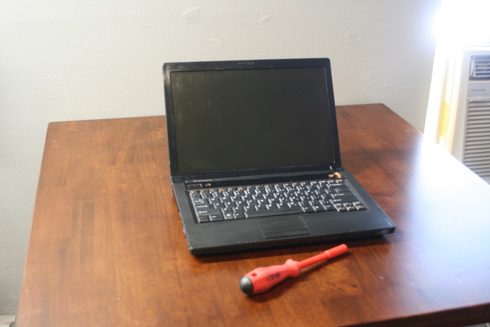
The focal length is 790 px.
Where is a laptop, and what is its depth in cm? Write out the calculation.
Location: (261, 156)
Endpoints: (169, 64), (343, 238)
Span in pixels = √((343 - 169)² + (238 - 64)²) = 246 px
Real span ≈ 46.6 cm
Distance = focal length × real span / span in pixels = 790 × 46.6 / 246 = 149.7 cm
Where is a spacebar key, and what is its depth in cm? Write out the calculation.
Location: (272, 212)
Endpoints: (245, 214), (302, 210)
Span in pixels = √((302 - 245)² + (214 - 210)²) = 57 px
Real span ≈ 9.9 cm
Distance = focal length × real span / span in pixels = 790 × 9.9 / 57 = 137.2 cm
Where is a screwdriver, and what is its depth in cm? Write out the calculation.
Location: (282, 271)
Endpoints: (240, 288), (346, 247)
Span in pixels = √((346 - 240)² + (288 - 247)²) = 114 px
Real span ≈ 17.5 cm
Distance = focal length × real span / span in pixels = 790 × 17.5 / 114 = 121.3 cm
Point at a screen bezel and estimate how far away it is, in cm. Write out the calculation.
Location: (248, 65)
Endpoints: (166, 110), (335, 113)
Span in pixels = √((335 - 166)² + (113 - 110)²) = 169 px
Real span ≈ 32.5 cm
Distance = focal length × real span / span in pixels = 790 × 32.5 / 169 = 151.9 cm
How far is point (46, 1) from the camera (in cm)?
177.9
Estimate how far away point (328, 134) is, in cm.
155.3
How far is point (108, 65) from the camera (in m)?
1.873
